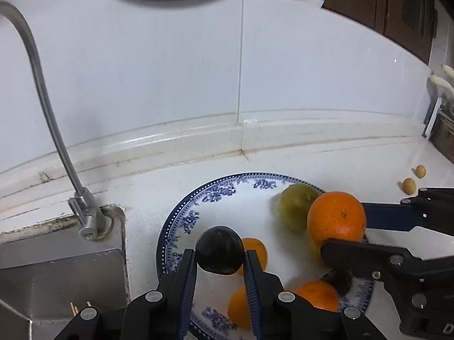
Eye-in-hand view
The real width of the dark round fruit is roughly 2.8 centimeters.
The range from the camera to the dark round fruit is 11.7 centimeters.
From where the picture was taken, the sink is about 19.2 centimeters away.
